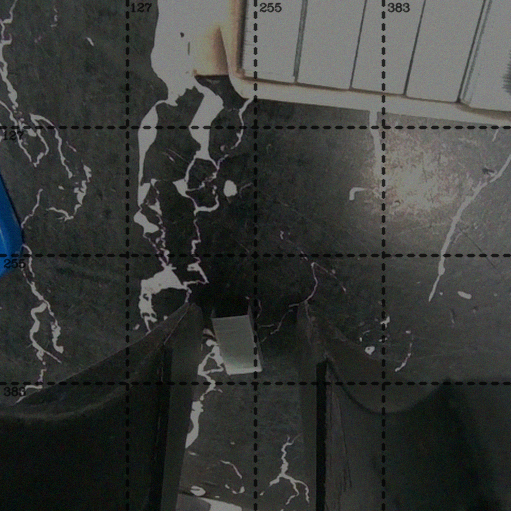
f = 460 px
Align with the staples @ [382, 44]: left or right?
Right.
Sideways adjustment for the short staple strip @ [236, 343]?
Left: 0.003 m.
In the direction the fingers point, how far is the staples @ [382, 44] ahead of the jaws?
Roughly 0.023 m.
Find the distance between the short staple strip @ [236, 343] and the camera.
Roughly 0.151 m.
